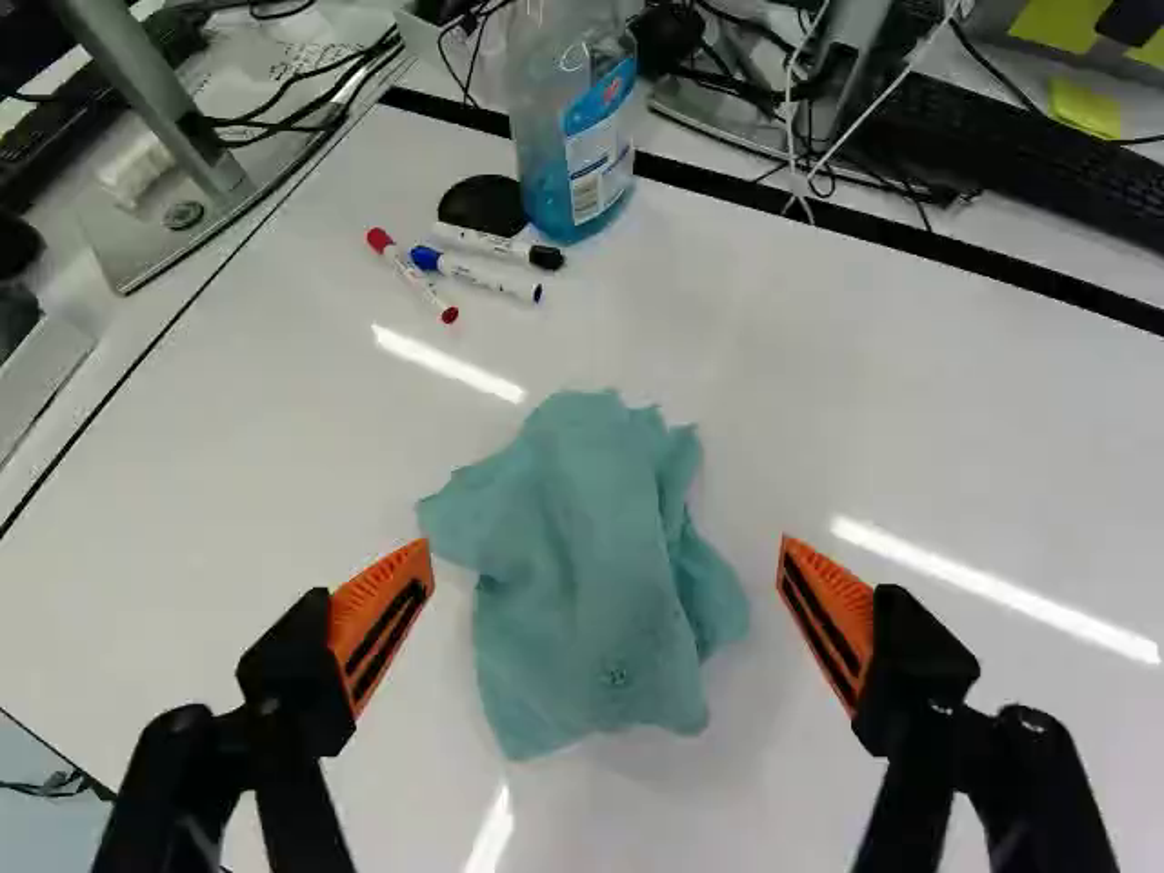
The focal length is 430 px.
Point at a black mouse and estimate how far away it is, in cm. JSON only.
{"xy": [482, 204], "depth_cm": 39.6}
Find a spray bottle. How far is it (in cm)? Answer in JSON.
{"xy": [573, 128], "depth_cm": 29.8}
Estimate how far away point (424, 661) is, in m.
0.256
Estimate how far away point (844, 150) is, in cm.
40.2
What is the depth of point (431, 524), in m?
0.266
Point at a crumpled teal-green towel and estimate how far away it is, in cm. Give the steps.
Position in the image: (593, 573)
Edge pixels: (536, 406), (631, 725)
Apparent size = √((631 - 536)² + (725 - 406)²) = 333 px
Physical size ≈ 19.2 cm
Depth = focal length × physical size / apparent size = 430 × 19.2 / 333 = 24.8 cm
